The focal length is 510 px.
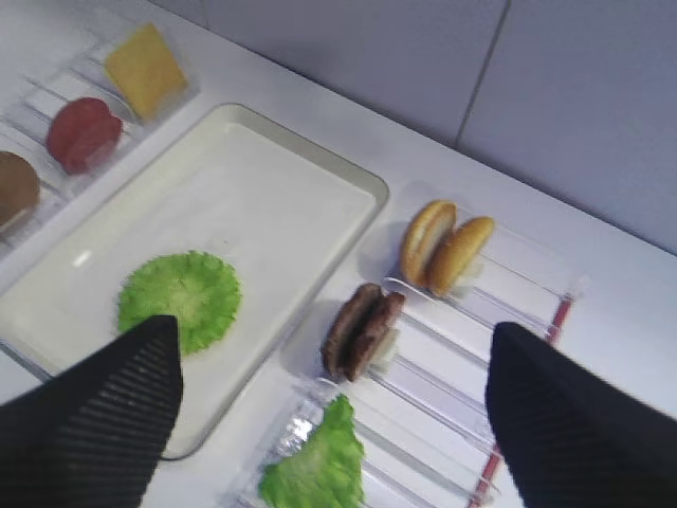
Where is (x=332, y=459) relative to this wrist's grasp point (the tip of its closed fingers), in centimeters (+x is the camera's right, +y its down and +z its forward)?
(-0.6, 14.1, 26.6)

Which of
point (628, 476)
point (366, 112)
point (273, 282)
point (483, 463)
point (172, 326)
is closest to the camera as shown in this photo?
point (628, 476)

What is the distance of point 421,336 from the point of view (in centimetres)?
52.7

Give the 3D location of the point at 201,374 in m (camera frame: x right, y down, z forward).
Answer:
(-0.132, 0.128, 0.489)

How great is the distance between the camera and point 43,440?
0.067 meters

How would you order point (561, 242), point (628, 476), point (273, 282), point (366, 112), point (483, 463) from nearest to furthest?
point (628, 476), point (483, 463), point (273, 282), point (561, 242), point (366, 112)

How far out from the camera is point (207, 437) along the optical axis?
18.16 inches

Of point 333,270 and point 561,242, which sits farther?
point 561,242

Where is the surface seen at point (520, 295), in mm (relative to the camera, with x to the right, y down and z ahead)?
(193, 62, 559)

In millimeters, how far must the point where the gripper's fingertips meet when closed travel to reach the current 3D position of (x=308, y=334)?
404

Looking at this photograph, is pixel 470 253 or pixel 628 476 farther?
pixel 470 253

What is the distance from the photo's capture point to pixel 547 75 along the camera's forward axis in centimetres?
51.4

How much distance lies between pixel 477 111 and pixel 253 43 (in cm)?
32.6

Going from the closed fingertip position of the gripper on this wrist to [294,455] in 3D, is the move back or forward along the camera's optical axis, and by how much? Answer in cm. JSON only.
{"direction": "forward", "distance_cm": 29.2}

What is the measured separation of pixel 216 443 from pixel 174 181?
0.299m

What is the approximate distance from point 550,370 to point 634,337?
52.9cm

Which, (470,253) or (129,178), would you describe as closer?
(470,253)

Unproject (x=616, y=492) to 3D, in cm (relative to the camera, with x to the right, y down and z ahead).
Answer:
(3.7, 3.4, 7.0)

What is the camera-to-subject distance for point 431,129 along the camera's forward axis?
2.144 feet

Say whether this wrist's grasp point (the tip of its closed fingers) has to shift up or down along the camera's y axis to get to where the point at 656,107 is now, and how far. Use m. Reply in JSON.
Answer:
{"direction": "up", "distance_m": 0.145}

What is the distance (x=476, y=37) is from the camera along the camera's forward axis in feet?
1.718

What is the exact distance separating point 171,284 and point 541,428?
1.541 ft

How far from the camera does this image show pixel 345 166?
0.626 m

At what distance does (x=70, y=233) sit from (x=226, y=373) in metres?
0.220

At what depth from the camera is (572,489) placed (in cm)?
8.3

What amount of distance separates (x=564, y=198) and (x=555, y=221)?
0.110 ft

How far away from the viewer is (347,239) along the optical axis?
0.578 meters
